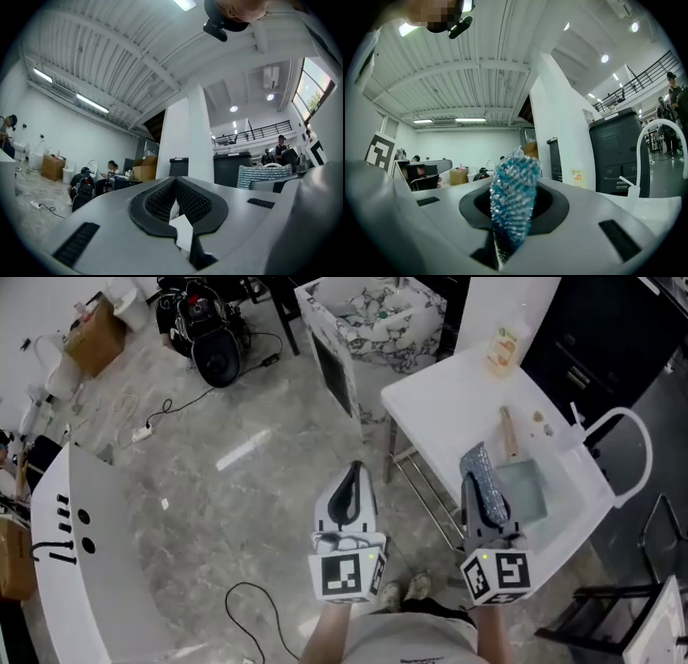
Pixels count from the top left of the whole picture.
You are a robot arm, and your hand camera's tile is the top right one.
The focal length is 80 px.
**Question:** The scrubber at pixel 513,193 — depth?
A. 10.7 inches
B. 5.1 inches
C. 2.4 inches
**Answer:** C

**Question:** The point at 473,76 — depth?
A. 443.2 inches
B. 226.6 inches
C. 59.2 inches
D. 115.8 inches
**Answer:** C

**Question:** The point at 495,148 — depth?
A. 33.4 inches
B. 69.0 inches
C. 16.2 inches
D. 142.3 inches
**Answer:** D

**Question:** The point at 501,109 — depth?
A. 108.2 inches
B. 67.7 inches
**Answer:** A

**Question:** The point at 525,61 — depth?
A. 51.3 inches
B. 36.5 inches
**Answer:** A

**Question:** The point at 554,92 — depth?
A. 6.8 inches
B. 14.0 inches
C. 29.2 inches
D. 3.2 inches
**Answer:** C

